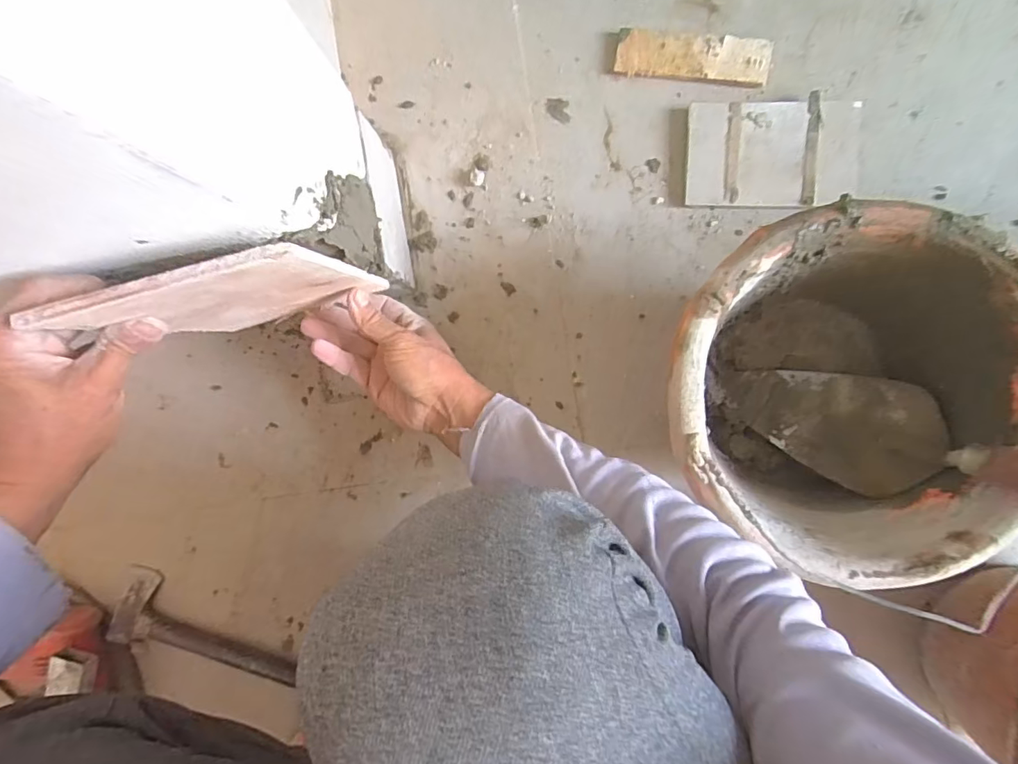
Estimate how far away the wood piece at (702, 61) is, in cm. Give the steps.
Endpoints: (614, 50), (771, 63)
Physical size: about 15.5 cm
Size in pixels = sqrt((771 - 614)^2 + (63 - 50)^2) = 158 px
Focal length: about 500 px
Depth = focal length * physical size / size in pixels = 500 * 15.5 / 158 = 49.1 cm
